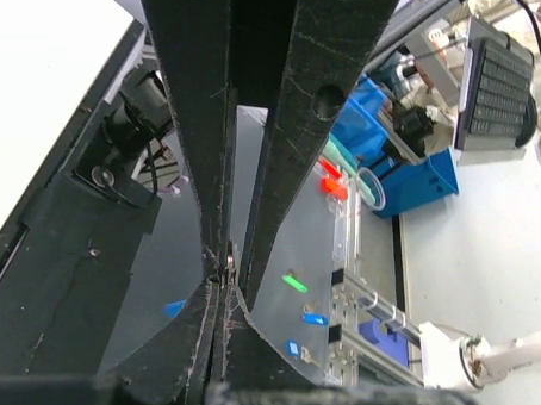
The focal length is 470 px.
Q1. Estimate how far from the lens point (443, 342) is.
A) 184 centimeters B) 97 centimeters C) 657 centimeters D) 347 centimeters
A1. B) 97 centimeters

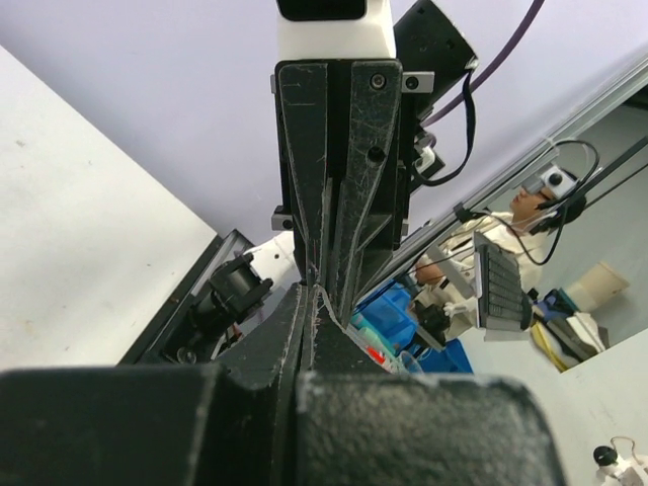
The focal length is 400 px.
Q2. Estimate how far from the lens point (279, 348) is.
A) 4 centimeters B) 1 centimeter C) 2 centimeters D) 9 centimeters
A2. D) 9 centimeters

